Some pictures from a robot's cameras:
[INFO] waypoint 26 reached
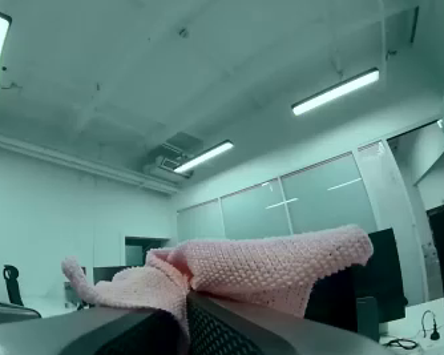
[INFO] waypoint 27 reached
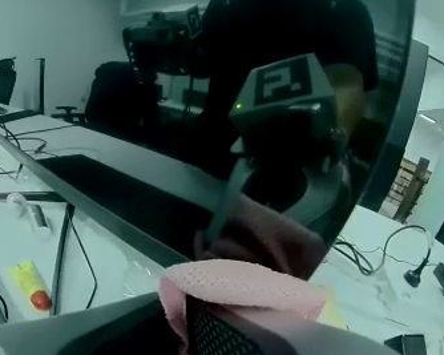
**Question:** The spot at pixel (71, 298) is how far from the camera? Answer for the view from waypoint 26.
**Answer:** About 157 cm

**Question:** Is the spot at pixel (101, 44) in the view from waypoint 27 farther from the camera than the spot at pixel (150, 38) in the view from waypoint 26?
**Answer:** Yes

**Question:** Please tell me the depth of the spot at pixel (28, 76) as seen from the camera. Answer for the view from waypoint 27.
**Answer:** About 186 cm

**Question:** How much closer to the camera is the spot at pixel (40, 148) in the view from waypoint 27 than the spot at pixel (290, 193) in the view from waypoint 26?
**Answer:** 261 cm

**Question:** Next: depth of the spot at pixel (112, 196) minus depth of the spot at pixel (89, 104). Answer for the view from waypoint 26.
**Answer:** About 104 cm

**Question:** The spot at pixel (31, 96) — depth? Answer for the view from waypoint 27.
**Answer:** About 201 cm

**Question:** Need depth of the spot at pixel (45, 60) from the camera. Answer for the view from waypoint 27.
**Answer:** About 202 cm

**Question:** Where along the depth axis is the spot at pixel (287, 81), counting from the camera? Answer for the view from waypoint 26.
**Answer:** About 310 cm

